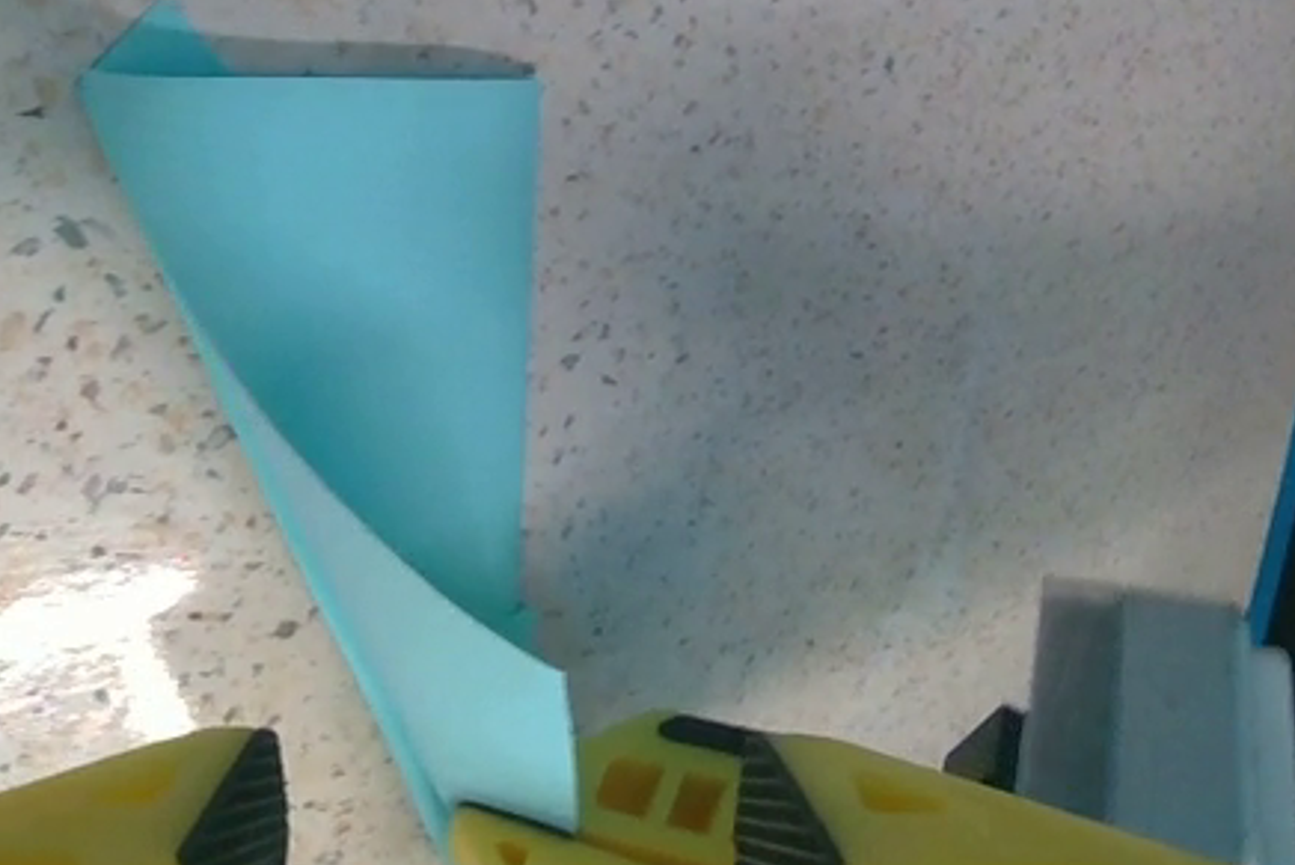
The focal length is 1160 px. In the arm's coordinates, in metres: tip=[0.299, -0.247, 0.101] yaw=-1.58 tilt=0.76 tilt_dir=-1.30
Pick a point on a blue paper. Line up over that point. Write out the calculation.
Blue paper: at (340, 227)
Where the gripper would land: (70, 473)
Error right in the image ≈ 0.045 m
Error up in the image ≈ 0.029 m
Image right, in the arm's axes = (cos(yaw), sin(yaw)) = (cos(-1.58), sin(-1.58)) = (-0.009, -1.000)
Image up, in the arm's axes = (-sin(yaw), cos(yaw)) = (1.000, -0.009)
Move = error right × image right + error up × image up = 0.045 × (-0.009, -1.000) + 0.029 × (1.000, -0.009) = (0.029, -0.045) m
New position = tip + move = (0.299, -0.247) + (0.029, -0.045) = (0.328, -0.292) m
Distance to move = √(0.029² + (-0.045)²) = 0.054 m
Already lined up (within 0.02 m)? 0.054 ≥ 0.02, so no
